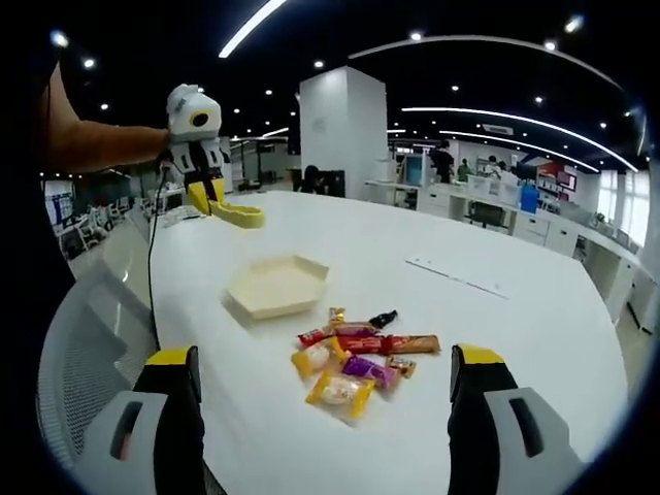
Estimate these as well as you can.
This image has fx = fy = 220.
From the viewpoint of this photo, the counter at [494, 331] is 11.1 inches away.
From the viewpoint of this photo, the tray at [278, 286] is 17.7 inches away.
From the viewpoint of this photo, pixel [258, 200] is 59.7 inches away.
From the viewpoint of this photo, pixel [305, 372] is 10.0 inches away.
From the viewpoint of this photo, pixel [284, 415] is 7.7 inches away.
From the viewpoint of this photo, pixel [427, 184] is 88.6 inches away.
